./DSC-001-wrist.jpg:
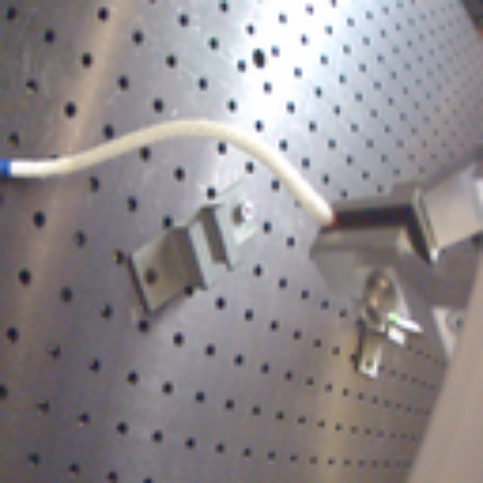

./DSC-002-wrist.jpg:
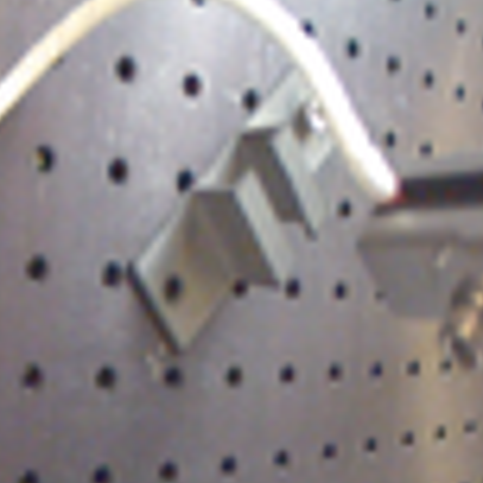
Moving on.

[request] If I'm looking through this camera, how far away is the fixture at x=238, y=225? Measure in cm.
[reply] 21.2 cm.
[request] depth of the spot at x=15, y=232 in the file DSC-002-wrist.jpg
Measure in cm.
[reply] 19.0 cm.
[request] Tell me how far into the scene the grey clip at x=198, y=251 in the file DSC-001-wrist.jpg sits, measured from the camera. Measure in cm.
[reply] 22.4 cm.
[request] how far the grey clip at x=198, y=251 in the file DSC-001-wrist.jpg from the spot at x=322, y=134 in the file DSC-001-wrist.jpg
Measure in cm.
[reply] 15.3 cm.
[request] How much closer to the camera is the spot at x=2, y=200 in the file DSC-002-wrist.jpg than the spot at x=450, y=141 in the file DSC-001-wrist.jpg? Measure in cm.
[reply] 28.2 cm.
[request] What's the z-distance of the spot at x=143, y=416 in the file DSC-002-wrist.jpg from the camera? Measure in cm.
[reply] 21.8 cm.
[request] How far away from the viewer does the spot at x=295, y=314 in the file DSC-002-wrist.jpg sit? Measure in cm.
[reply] 25.4 cm.
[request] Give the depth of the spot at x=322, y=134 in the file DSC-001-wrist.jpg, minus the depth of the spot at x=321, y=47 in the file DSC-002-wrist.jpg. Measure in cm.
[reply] 6.5 cm.
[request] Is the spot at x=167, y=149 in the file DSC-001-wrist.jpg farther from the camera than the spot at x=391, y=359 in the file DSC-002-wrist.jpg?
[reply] No.
